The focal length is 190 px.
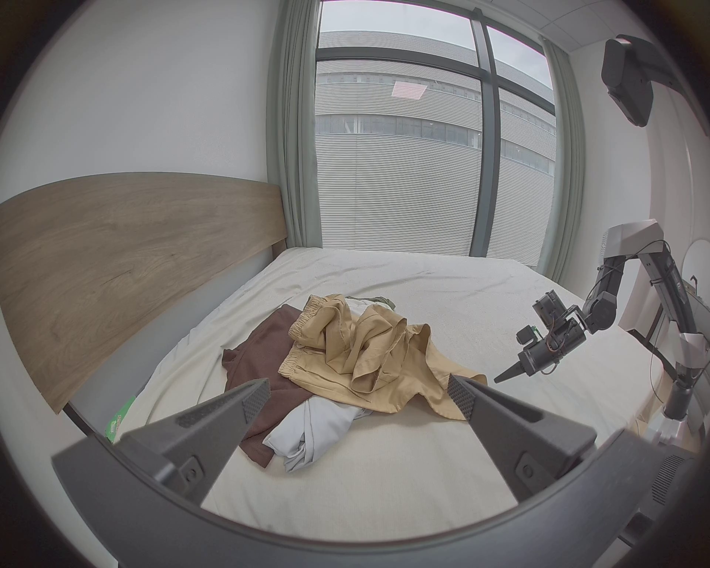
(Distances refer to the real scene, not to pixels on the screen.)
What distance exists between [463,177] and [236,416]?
1.826 m

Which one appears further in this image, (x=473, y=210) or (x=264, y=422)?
(x=473, y=210)

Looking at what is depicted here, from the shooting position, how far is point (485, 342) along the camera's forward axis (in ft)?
1.620

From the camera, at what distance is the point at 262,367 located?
33.5 centimetres

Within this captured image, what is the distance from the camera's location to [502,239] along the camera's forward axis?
4.613 ft

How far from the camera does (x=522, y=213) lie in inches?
51.17

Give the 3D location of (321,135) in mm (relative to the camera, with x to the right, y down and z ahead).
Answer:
(-251, -1125, 1213)

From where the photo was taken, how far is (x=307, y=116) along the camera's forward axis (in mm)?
995

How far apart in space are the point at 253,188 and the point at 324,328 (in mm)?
937

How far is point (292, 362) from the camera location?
35.3 cm

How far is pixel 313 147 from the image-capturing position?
111.1 cm

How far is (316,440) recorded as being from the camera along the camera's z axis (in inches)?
9.08

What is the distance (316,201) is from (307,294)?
0.845m

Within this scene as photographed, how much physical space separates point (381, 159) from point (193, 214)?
128.5 cm

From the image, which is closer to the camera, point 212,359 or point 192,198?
point 212,359

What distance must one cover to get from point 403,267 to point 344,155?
3.162 feet

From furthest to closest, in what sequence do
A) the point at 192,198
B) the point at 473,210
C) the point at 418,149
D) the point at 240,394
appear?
the point at 473,210
the point at 418,149
the point at 192,198
the point at 240,394

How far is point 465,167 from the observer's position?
1285 mm

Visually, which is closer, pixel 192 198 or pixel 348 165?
pixel 192 198

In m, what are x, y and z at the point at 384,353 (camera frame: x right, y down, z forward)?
(0.055, 0.131, 0.350)

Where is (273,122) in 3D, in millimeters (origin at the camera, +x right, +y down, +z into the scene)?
(-572, -1134, 1022)

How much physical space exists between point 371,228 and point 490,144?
1.223 meters

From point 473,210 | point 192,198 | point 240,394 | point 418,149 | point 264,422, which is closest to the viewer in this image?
point 240,394
